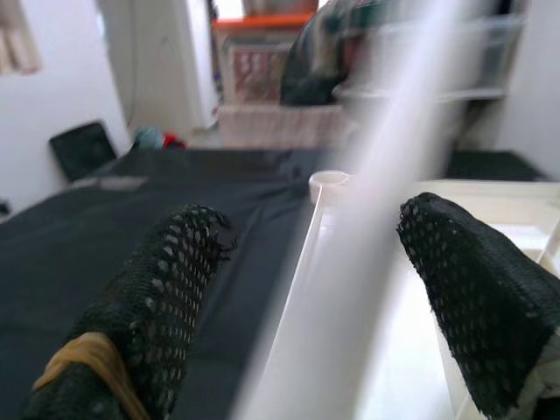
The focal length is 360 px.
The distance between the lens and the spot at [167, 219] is 82 millimetres.
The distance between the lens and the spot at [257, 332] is 278 millimetres.
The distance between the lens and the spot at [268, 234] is 413 millimetres.
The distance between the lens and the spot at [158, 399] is 63 millimetres.
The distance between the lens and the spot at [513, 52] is 729 millimetres.
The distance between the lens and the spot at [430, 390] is 222 millimetres.
